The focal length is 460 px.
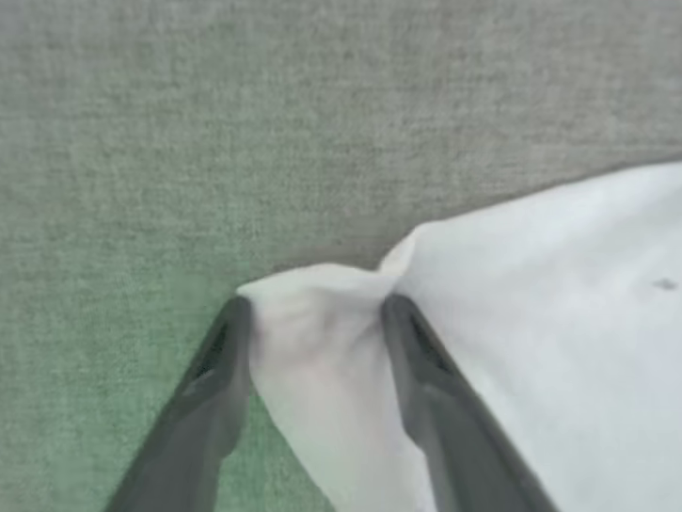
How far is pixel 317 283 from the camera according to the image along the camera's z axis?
0.319 ft

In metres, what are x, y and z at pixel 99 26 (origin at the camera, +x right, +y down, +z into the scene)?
(-0.049, -0.046, 0.089)

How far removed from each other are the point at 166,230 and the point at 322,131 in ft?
0.13

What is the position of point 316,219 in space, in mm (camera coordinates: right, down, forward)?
(-5, -8, 98)

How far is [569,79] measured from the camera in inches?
3.72

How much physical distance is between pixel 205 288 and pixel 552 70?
8.6cm

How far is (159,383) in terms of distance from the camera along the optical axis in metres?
0.10

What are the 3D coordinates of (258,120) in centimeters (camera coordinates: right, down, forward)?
(-1.7, -2.8, 9.4)

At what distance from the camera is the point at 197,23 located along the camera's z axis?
0.293 feet

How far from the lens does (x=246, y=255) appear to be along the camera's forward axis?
0.10 metres

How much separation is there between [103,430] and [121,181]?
59 millimetres

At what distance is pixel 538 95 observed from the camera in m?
0.10

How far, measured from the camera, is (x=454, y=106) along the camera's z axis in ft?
0.31

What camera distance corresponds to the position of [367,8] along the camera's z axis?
0.294 ft

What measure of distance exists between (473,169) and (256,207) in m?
0.05

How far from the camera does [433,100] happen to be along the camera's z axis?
94 mm

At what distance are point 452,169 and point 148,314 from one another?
0.240 feet

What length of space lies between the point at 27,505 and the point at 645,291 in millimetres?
152
